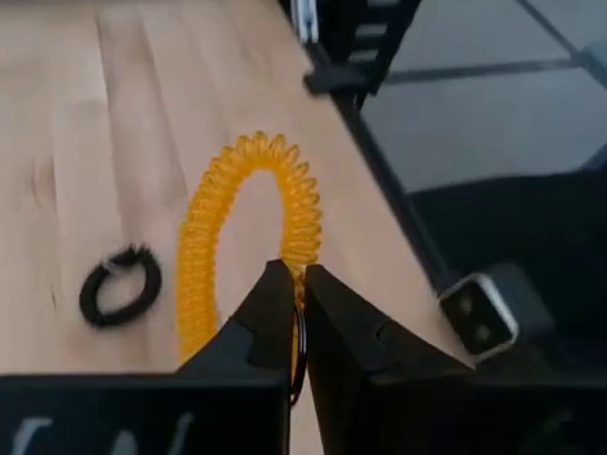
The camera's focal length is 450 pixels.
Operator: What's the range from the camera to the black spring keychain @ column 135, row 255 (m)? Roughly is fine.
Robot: ~0.29 m
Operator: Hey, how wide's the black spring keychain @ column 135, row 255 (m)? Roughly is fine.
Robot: ~0.05 m
